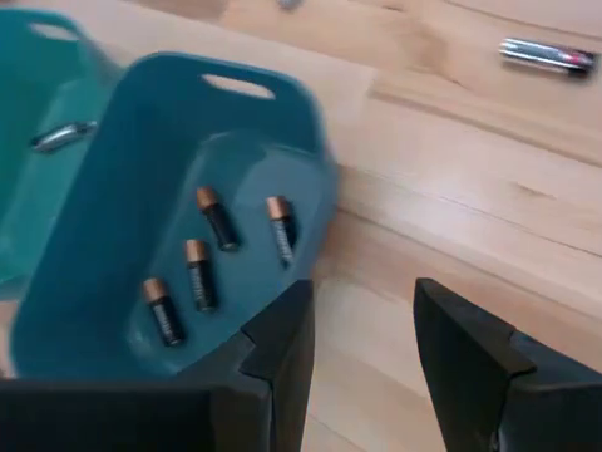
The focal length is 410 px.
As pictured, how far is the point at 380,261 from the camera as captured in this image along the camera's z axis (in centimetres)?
24.9

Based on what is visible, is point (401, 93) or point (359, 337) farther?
point (401, 93)

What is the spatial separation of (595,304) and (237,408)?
0.221 m

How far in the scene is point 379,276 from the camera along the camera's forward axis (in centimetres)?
24.7

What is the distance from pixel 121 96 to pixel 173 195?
7.9 centimetres

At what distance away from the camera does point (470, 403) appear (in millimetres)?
70

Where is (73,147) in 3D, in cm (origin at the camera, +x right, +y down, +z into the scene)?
(-20.3, -7.0, 37.6)

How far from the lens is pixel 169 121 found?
0.928 ft

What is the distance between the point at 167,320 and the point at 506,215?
22.6 centimetres

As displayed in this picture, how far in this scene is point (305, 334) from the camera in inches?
3.41

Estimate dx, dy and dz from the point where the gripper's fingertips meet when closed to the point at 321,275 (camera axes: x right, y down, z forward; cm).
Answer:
(-0.3, 1.2, 15.4)

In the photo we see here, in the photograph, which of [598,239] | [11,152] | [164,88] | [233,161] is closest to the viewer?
[598,239]

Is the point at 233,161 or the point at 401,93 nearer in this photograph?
the point at 401,93

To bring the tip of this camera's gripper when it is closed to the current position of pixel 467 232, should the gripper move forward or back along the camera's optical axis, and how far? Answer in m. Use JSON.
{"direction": "forward", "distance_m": 0.124}

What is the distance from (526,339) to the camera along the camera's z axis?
6.9 centimetres

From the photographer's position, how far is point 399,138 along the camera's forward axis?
26.1 centimetres

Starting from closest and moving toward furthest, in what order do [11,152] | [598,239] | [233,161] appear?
[598,239], [233,161], [11,152]

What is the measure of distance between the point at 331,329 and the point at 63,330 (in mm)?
169

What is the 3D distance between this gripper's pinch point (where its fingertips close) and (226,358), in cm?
5.0

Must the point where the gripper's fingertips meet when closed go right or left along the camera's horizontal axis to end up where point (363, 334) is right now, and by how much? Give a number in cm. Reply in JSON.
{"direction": "right", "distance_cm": 2.1}

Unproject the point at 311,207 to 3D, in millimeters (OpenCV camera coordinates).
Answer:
(7, -12, 270)

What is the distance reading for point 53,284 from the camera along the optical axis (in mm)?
254

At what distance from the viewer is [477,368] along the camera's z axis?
67 mm

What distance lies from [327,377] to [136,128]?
0.647 feet

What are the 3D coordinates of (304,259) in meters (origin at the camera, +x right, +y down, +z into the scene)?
(0.002, 0.018, 0.227)

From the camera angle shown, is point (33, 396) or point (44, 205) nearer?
point (33, 396)

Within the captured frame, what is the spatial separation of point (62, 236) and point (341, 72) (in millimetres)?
209
